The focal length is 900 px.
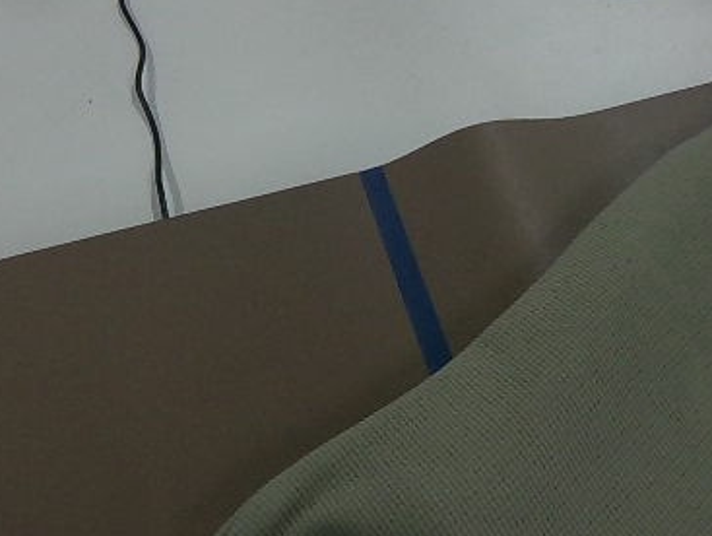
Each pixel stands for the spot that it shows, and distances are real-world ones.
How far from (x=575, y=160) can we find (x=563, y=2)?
24.5cm

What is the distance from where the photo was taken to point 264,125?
0.54 metres

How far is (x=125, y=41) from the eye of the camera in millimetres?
587

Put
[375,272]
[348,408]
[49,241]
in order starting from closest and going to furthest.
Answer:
[348,408]
[375,272]
[49,241]

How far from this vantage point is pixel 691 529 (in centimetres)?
29.7

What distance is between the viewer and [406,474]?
314 mm

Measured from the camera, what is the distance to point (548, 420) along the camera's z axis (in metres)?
0.32

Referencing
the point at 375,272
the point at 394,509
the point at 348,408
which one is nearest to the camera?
the point at 394,509

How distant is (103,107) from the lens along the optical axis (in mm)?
557

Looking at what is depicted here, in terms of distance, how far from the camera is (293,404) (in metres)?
0.33

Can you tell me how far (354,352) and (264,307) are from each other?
40mm

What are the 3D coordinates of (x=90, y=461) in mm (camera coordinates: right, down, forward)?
(-93, 68, 325)

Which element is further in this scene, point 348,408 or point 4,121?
point 4,121

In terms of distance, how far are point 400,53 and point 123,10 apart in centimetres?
19.1

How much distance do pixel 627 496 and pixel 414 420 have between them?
0.08m

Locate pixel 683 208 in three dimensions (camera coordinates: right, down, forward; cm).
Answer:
(13.5, -2.4, 36.5)

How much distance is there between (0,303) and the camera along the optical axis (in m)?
0.36

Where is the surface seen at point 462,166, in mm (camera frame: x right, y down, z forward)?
(45, -43, 380)

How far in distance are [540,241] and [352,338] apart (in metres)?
0.09

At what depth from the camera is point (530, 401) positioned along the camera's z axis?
12.80 inches

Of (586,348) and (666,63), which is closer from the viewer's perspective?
(586,348)

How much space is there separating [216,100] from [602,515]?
356mm
